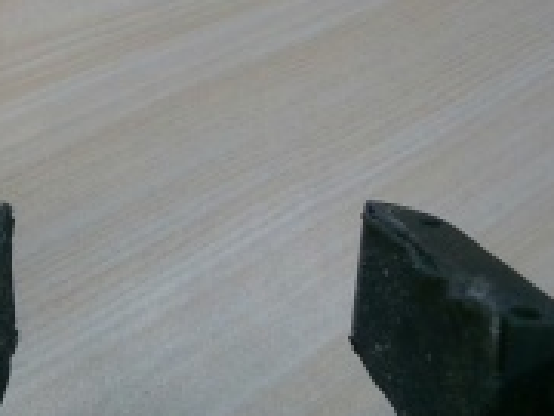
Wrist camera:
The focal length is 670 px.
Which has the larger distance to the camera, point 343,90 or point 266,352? point 343,90
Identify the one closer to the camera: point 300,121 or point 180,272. point 180,272
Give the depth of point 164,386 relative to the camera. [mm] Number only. 138
